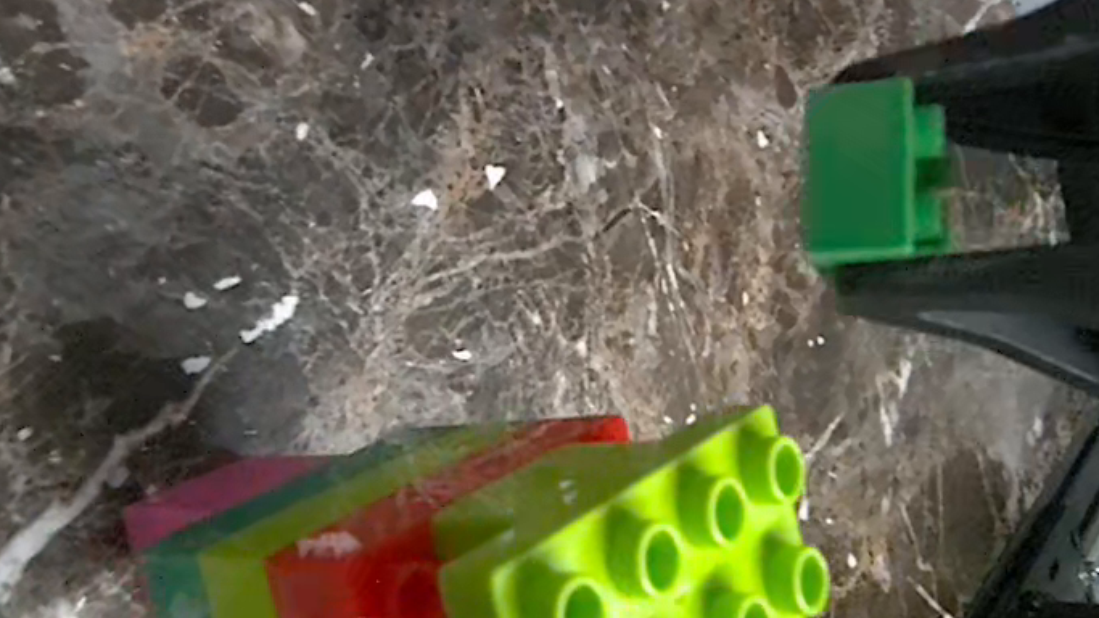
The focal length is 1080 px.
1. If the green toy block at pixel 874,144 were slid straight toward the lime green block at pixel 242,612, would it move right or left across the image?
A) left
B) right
A
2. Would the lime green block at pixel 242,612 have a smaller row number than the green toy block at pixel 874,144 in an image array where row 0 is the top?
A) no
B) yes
A
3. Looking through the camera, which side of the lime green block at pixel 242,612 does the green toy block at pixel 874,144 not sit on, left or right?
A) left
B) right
A
